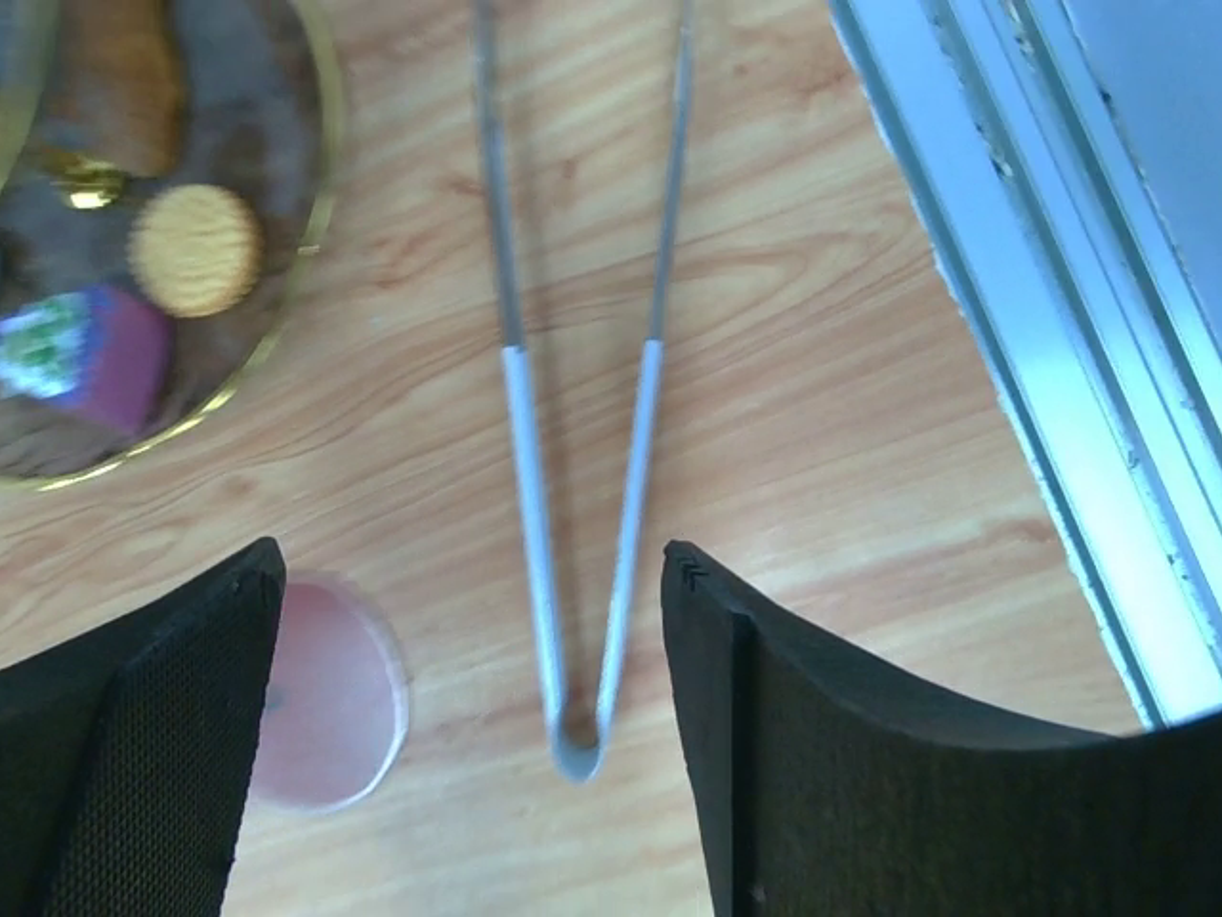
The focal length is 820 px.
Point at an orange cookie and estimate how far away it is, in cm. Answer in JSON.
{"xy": [197, 237], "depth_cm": 30.1}
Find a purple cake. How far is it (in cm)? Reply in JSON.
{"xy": [73, 354], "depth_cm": 27.9}
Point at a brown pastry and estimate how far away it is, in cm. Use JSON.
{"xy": [125, 90], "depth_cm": 29.6}
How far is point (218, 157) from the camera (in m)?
0.31
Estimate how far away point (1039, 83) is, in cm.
27.9
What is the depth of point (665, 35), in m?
0.29
